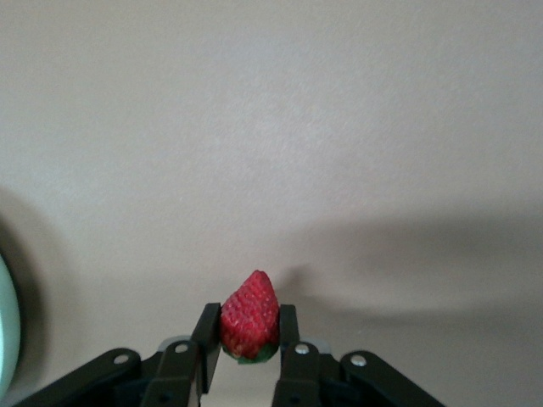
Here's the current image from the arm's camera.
relative depth the strawberry seen at x=249, y=315 wrt the point at x=299, y=387:
47 mm
depth to the point at x=95, y=153:
220 mm
extra camera distance the point at x=22, y=130 compared to the point at x=307, y=121:
54 mm
closest to lens, the point at x=204, y=358 or the point at x=217, y=206:
the point at x=204, y=358
the point at x=196, y=140 observed depth:
200 mm
